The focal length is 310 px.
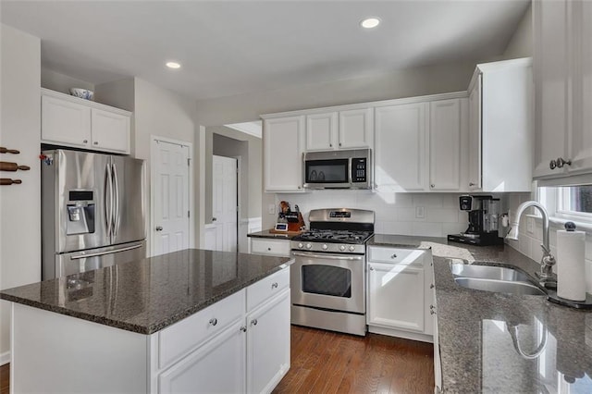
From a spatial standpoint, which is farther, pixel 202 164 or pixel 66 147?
pixel 202 164

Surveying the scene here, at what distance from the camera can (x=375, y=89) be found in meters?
3.42

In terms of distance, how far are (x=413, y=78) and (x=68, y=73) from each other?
3.70m

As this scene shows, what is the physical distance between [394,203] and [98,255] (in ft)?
9.77

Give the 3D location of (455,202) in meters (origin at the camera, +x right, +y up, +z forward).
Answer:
(1.60, -0.05, 3.13)

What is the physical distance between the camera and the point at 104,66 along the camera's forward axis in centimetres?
321

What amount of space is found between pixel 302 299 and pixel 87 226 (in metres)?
2.12

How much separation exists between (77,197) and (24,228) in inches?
17.4

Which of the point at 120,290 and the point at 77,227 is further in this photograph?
the point at 77,227

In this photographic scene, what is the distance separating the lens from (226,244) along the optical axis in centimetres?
556

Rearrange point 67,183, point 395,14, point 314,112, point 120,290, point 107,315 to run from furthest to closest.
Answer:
point 314,112, point 67,183, point 395,14, point 120,290, point 107,315

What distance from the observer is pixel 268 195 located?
397 cm

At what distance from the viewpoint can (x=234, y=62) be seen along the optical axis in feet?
10.3

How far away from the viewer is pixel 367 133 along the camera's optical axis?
3.15m

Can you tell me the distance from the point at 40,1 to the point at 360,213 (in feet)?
10.4

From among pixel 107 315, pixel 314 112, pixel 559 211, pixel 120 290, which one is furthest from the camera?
pixel 314 112

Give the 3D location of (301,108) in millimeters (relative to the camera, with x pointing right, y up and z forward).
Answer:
(61, 1062, 3752)

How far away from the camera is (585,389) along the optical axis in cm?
69

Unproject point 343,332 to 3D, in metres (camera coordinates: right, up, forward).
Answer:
(0.45, -1.28, 2.96)

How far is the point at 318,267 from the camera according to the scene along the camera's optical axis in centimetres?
302

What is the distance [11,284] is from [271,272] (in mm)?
2260

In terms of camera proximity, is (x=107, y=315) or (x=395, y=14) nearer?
(x=107, y=315)

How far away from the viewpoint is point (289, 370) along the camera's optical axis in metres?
2.38
